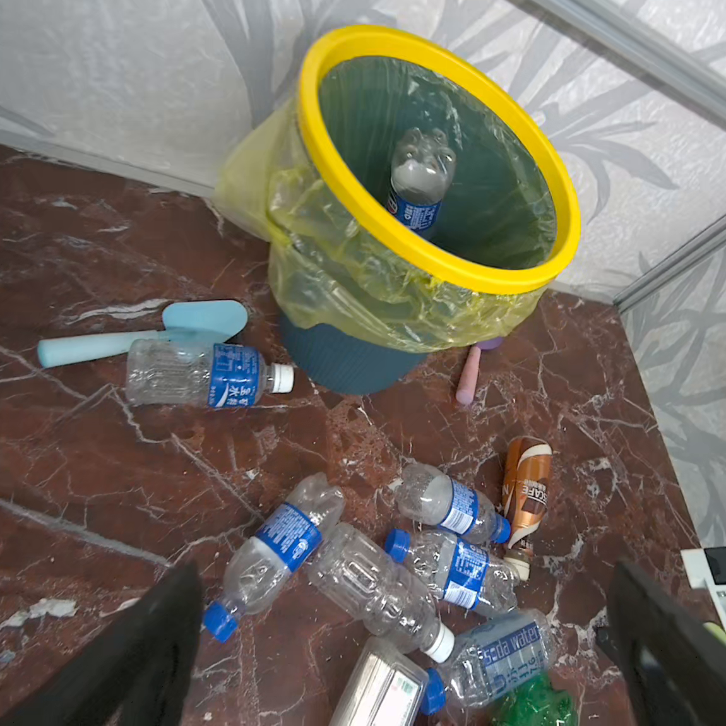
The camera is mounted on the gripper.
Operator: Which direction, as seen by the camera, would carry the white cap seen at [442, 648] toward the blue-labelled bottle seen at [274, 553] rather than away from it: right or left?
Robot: left
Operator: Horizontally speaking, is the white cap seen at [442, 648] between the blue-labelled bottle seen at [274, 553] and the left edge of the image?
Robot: no
